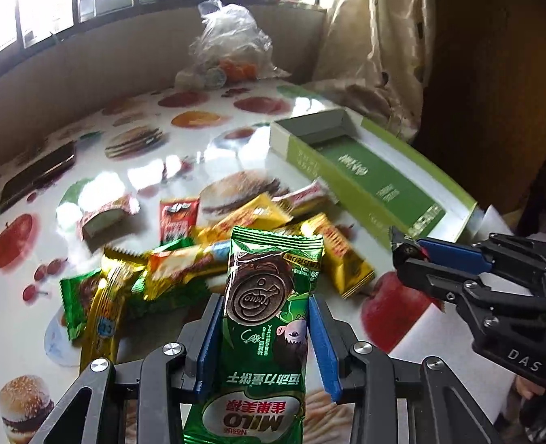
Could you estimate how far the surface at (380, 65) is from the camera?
It's about 54.8 centimeters away.
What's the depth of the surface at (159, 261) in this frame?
The depth is 15.6 centimeters.
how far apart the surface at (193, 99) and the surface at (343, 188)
Around 34.8 centimeters, point to point.
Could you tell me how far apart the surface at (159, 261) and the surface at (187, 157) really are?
Estimated: 17.1 centimeters.
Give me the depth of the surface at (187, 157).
Around 28.7 centimeters.
